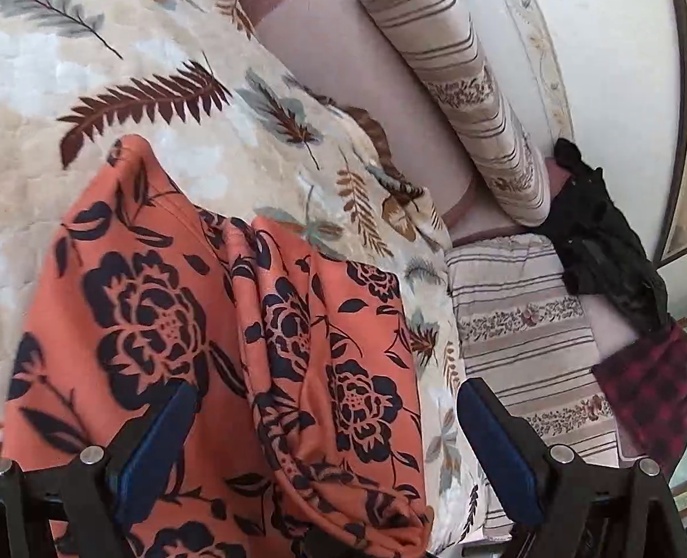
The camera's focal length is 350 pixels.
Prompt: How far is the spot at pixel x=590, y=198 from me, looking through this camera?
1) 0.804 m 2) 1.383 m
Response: 1) 0.804 m

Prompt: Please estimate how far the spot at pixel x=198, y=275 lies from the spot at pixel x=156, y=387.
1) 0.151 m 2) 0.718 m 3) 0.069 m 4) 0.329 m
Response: 3) 0.069 m

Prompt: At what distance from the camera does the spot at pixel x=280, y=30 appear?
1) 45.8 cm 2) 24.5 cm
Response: 1) 45.8 cm

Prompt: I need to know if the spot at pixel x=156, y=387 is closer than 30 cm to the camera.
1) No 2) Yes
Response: 2) Yes

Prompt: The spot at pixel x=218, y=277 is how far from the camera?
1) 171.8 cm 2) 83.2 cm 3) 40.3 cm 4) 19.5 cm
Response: 4) 19.5 cm

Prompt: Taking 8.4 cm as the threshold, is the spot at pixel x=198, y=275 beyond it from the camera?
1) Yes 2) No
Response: 1) Yes

